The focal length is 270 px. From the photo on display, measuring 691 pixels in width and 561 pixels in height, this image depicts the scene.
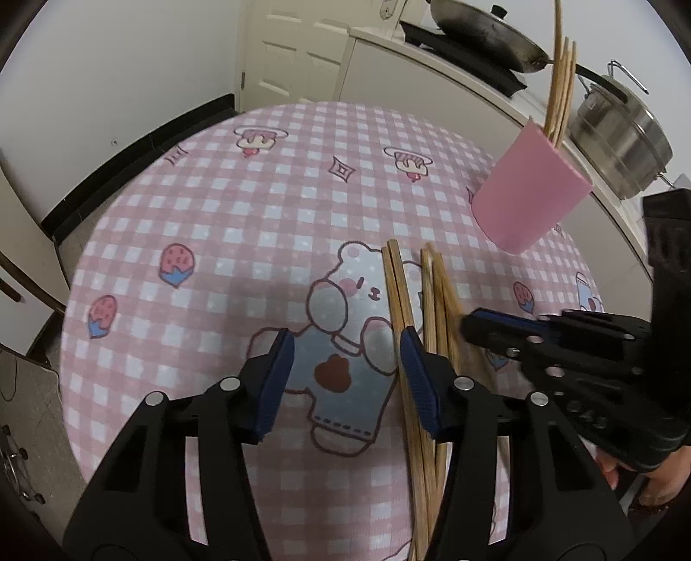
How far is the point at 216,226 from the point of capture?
165mm

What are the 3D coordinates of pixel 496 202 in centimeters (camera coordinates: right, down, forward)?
(13.2, -5.6, 20.7)

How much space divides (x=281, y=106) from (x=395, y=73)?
285 mm

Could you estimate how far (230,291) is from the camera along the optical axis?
0.479ft

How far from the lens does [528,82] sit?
0.555 m

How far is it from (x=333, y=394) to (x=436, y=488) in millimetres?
83

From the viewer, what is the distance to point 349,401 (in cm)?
13.1

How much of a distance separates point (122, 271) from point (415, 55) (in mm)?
517

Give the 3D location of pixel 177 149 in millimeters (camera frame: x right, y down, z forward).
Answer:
(-157, -107, 193)

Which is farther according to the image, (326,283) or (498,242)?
(498,242)

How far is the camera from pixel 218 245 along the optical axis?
15.8 centimetres

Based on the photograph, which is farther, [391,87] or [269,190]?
[391,87]

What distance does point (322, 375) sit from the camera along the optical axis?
5.35 inches

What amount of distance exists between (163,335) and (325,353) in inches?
3.72

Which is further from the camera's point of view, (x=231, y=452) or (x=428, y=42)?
(x=428, y=42)

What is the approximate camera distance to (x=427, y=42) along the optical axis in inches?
14.25

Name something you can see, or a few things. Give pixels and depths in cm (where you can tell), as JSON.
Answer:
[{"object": "steel pot", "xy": [622, 133]}, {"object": "wok", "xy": [488, 34]}, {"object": "white door", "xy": [298, 47], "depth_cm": 89.8}, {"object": "pink cup", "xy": [531, 194], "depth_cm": 17.3}, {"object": "pink checked tablecloth", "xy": [215, 194], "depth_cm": 17.7}]

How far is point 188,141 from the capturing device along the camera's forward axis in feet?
0.659
